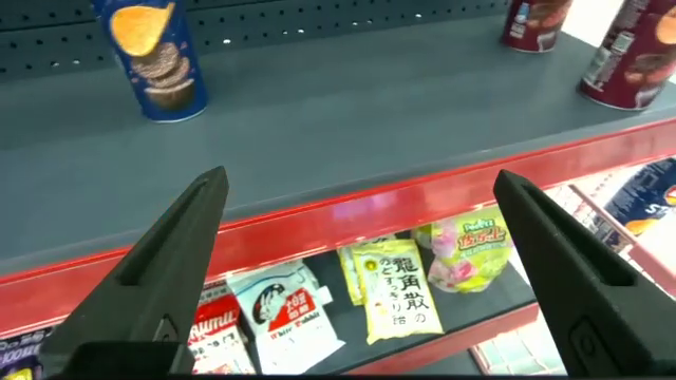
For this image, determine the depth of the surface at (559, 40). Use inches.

18.2 inches

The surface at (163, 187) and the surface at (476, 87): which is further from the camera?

the surface at (476, 87)

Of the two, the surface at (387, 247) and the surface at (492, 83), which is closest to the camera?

the surface at (492, 83)

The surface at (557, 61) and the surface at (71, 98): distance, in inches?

22.0 inches

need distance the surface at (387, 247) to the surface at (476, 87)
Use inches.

15.6 inches

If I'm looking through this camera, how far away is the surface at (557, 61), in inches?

16.4 inches

